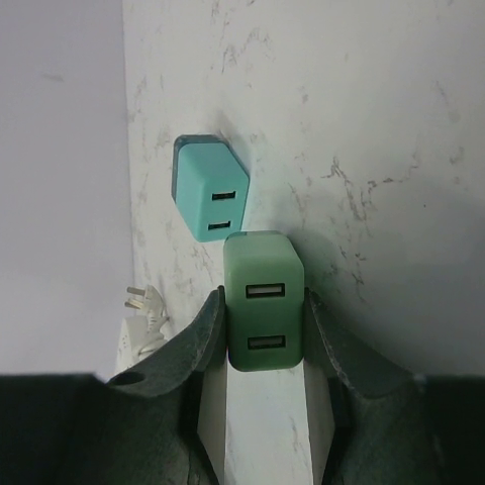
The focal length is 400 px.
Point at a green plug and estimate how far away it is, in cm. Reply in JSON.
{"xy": [262, 263], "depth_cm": 12.6}
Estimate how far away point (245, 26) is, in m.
0.177
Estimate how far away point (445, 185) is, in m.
0.094
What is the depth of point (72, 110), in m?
0.483
